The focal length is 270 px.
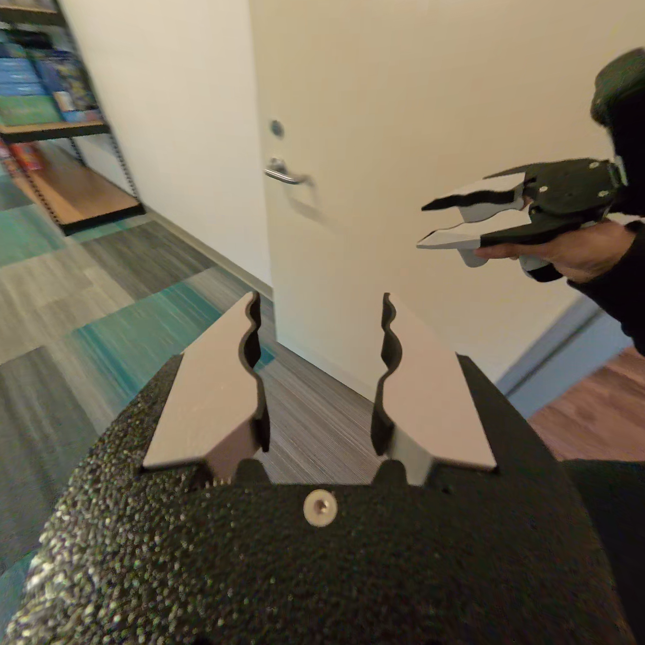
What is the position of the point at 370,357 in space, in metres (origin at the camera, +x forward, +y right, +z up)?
(1.104, 0.194, -0.143)

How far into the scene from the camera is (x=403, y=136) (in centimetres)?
59.8

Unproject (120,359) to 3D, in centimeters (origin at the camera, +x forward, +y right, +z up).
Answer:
(136.7, -102.1, -18.6)

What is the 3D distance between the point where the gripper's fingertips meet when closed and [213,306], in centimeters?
166.9

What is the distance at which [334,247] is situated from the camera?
0.889 meters

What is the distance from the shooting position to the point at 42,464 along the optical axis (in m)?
1.023

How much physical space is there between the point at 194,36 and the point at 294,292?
1088mm

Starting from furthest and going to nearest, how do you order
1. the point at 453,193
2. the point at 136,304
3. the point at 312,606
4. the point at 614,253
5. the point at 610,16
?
the point at 136,304, the point at 610,16, the point at 453,193, the point at 614,253, the point at 312,606

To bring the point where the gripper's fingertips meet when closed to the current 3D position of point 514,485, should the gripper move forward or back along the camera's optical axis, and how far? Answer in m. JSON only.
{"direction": "back", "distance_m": 0.095}

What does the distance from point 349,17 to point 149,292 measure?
169.8 cm

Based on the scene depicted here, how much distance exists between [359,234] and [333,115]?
0.296 m

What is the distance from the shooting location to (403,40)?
509 mm

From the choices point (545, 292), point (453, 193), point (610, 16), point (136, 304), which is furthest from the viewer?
point (136, 304)

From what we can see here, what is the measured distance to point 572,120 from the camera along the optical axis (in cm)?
44.9

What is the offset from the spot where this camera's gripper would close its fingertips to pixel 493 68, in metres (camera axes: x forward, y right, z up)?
(0.313, 0.294, 0.422)

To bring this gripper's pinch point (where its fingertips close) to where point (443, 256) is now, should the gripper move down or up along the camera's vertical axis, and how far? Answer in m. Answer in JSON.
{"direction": "up", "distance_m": 0.155}

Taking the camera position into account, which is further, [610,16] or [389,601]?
[610,16]

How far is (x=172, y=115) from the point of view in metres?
1.428

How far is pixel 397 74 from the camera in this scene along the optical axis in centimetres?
54.4

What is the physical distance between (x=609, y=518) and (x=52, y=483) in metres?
1.494

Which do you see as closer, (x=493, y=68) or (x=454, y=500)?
(x=454, y=500)

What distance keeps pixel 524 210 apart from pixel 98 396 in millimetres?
1607

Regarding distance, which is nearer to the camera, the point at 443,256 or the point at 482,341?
the point at 443,256

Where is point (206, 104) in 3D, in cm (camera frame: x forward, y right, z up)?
(122.9, -52.7, 99.1)

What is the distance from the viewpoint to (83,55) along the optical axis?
5.505ft

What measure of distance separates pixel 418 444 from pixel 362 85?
0.758 m

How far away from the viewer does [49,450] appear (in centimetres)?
105.7
